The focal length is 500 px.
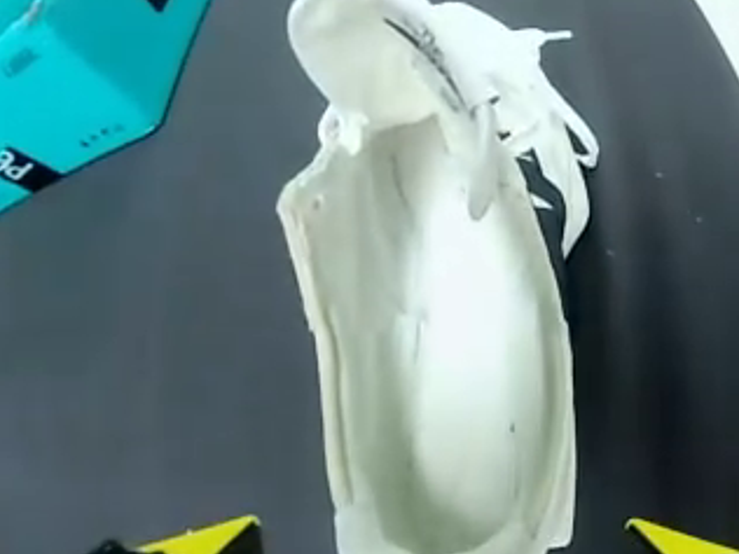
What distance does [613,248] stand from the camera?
219mm

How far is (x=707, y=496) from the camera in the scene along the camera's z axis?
165mm

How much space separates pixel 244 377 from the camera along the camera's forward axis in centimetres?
25.9

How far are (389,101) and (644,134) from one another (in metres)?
0.165

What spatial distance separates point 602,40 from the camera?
26.7cm

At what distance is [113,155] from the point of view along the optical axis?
37.9 cm

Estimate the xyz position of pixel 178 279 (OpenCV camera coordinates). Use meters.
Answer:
(-0.122, -0.002, 0.300)

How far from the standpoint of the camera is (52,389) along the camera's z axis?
315 millimetres

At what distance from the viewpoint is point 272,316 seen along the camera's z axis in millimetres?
267

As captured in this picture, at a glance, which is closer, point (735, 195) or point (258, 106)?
point (735, 195)

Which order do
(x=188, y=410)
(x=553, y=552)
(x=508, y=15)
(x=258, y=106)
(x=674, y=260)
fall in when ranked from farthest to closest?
1. (x=258, y=106)
2. (x=508, y=15)
3. (x=188, y=410)
4. (x=674, y=260)
5. (x=553, y=552)

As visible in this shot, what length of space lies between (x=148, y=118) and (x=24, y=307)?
19.6 cm

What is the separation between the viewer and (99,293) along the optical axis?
325 millimetres

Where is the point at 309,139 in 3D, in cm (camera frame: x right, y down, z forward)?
(-3.9, -8.8, 30.4)

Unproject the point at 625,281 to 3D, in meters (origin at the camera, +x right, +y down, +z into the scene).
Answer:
(0.121, -0.001, 0.212)

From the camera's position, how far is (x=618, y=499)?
7.06 inches

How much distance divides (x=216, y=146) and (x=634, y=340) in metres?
0.291

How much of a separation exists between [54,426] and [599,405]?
362 millimetres

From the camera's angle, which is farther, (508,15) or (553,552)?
(508,15)

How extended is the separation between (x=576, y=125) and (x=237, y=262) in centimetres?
20.7

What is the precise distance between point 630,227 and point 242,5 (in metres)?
0.383

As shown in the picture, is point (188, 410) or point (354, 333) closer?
point (354, 333)

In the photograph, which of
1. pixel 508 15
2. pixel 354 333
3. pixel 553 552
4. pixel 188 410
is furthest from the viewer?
pixel 508 15
